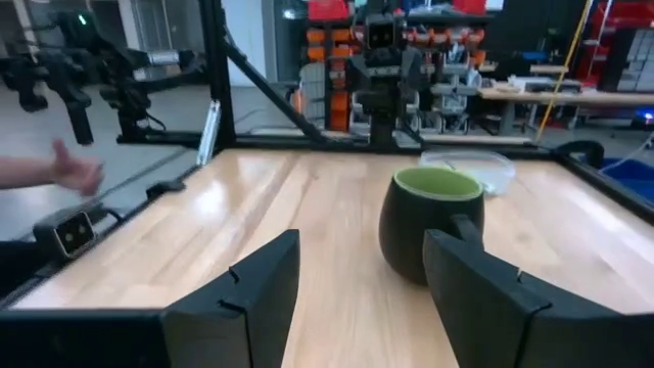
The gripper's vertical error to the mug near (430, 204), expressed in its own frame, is 0.062 metres down.
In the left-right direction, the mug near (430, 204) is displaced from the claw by 0.078 metres right.
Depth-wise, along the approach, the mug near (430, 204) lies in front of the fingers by 0.170 metres.
